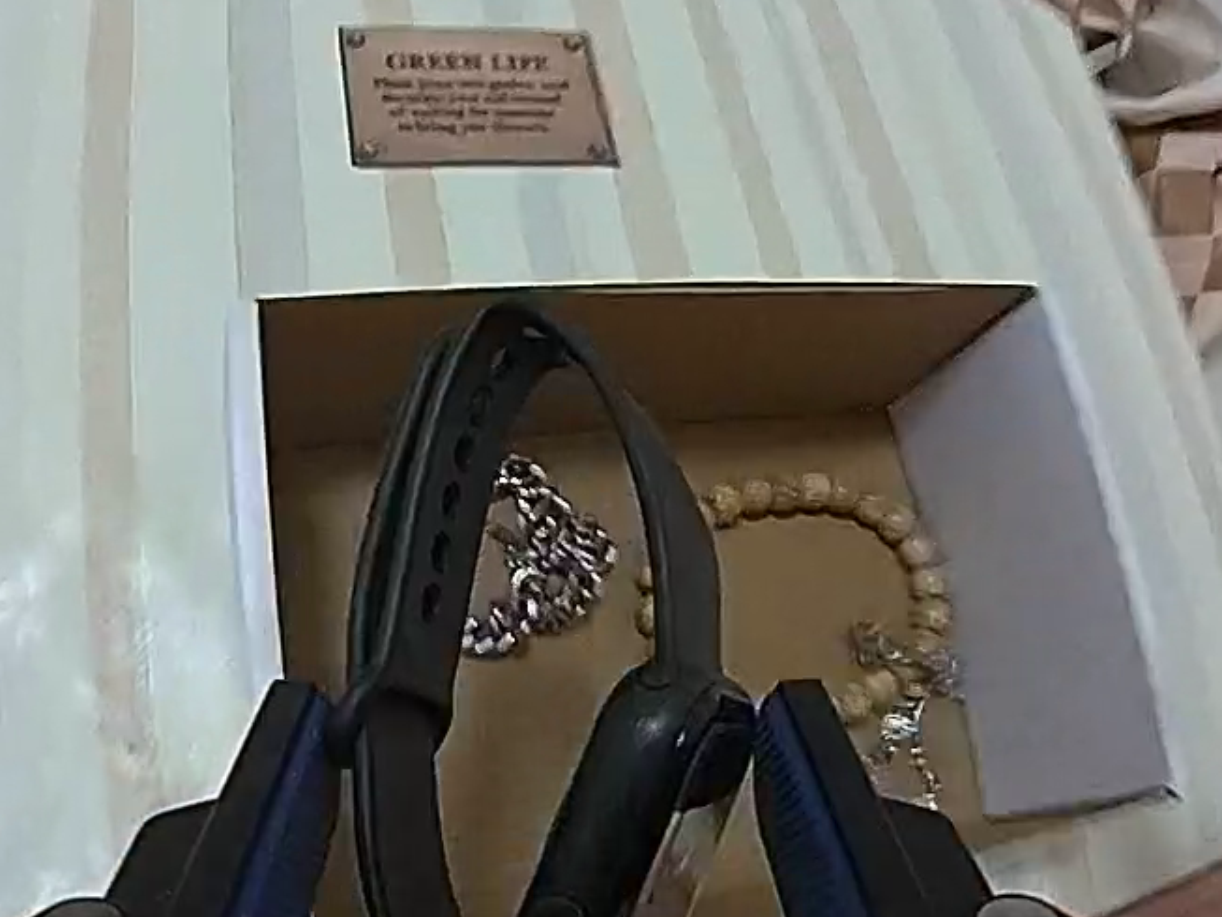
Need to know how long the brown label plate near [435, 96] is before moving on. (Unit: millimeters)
75 millimeters.
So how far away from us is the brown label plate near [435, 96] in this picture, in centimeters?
31.3 centimeters.
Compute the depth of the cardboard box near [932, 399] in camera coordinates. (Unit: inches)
11.3 inches.
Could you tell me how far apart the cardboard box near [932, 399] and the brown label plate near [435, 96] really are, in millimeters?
158 millimeters.
